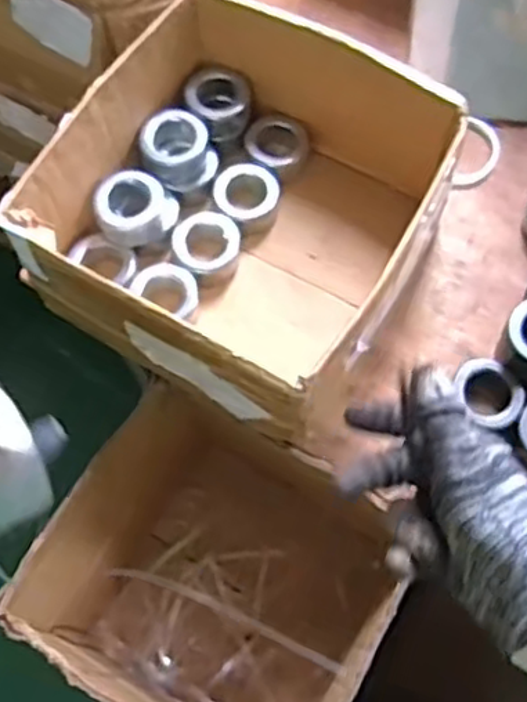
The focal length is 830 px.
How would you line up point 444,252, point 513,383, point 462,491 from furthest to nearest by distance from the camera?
point 444,252
point 513,383
point 462,491

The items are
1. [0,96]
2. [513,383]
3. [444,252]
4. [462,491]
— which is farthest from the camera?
[0,96]

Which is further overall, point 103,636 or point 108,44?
point 103,636

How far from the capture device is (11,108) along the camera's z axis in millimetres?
977

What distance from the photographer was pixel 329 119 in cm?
84.9

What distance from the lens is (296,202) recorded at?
89.0 centimetres

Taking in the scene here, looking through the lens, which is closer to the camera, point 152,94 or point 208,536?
point 152,94

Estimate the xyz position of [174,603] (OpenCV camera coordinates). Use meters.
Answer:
(-0.107, 0.306, 1.024)

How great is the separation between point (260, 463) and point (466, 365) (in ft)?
1.25

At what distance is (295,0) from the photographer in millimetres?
998

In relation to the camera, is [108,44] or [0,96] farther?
[0,96]

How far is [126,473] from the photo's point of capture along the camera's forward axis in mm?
890

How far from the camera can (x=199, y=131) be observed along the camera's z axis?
0.85 m

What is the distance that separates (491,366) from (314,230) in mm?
237

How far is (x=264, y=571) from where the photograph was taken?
1.05 m

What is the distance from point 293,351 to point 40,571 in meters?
0.33

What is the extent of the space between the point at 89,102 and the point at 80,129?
0.083 feet

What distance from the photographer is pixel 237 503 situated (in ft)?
3.58

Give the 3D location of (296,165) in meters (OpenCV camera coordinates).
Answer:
(0.036, -0.203, 0.897)

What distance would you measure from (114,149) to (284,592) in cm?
57.9

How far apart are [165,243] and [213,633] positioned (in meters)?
0.47

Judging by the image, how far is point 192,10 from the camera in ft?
2.63

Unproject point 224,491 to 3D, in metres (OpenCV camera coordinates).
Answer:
(-0.051, 0.184, 1.099)
